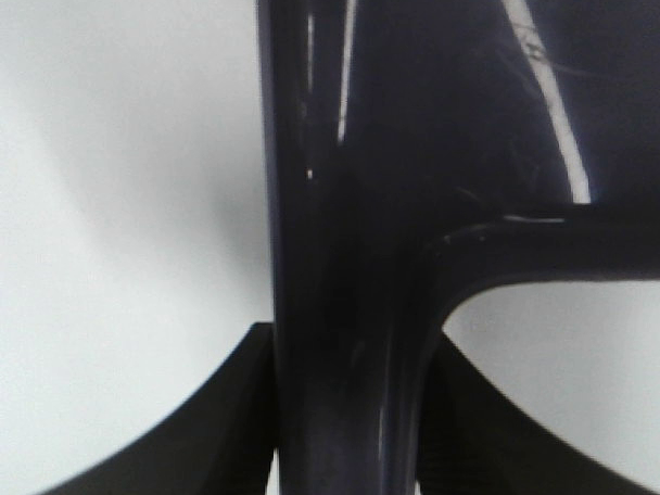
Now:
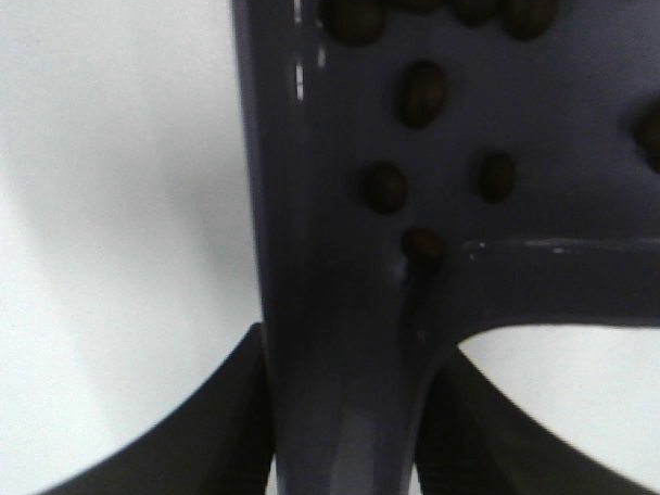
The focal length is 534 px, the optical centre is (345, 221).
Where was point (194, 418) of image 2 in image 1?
on the gripper
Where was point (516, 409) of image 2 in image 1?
on the gripper
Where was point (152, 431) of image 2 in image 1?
on the gripper
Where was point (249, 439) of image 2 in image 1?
on the gripper
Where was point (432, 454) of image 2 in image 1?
on the gripper
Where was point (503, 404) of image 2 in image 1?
on the gripper
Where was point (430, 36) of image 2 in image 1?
out of view
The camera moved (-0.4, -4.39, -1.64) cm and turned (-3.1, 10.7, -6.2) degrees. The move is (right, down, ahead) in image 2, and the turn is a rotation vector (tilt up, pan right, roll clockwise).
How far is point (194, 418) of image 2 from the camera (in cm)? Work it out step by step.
Same point in image 1: it moves with the camera, so can't triangulate
Estimated depth ≈ 7.9 cm
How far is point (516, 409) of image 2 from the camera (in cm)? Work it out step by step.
Same point in image 1: it moves with the camera, so can't triangulate
Estimated depth ≈ 8.4 cm
